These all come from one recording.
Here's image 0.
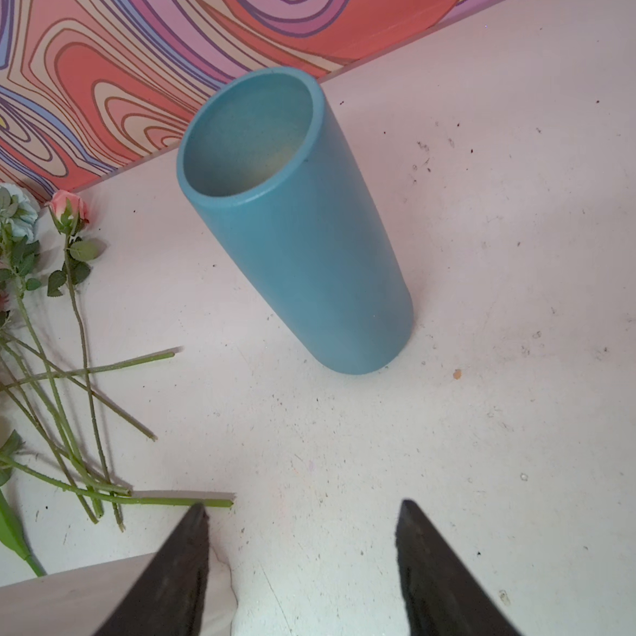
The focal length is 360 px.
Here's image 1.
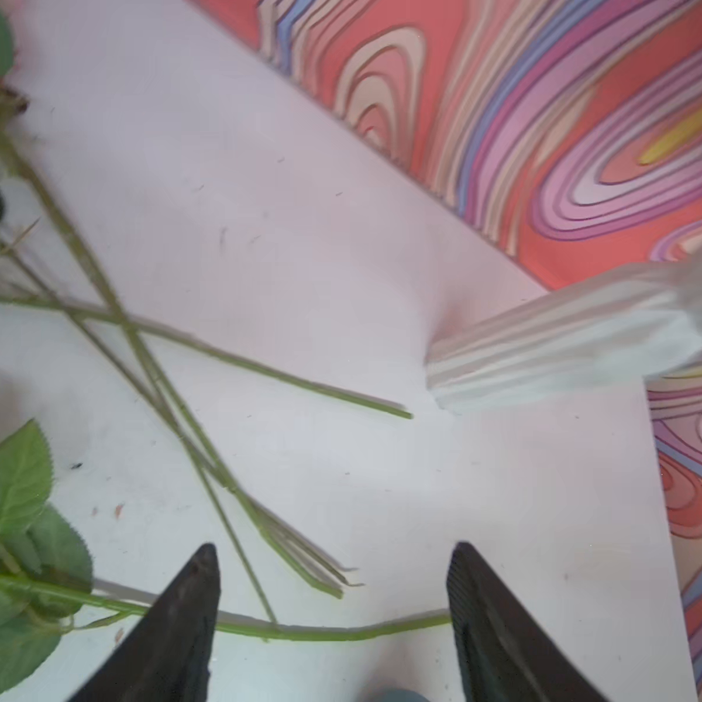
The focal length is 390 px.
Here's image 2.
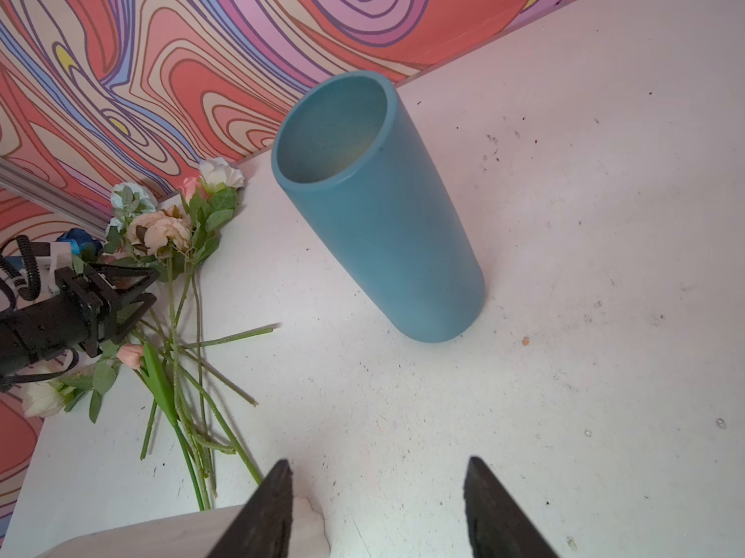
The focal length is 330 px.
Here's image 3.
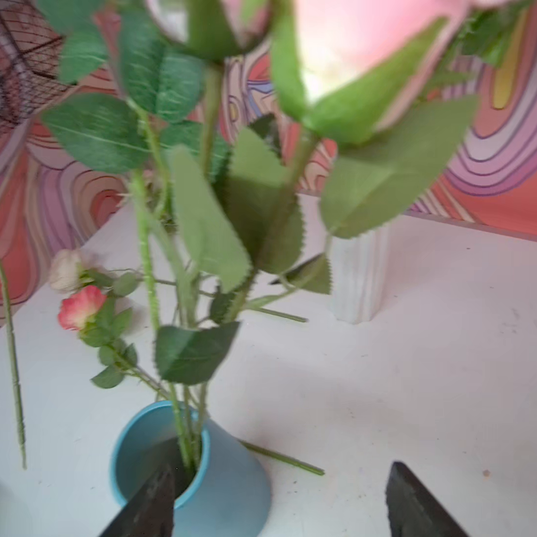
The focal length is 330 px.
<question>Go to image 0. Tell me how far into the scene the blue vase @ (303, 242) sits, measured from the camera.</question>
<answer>That's 16.7 centimeters.</answer>
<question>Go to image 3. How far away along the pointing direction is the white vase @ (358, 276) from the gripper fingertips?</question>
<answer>Something like 34.4 centimeters.</answer>
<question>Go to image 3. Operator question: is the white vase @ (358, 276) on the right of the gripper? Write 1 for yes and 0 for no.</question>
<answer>1</answer>
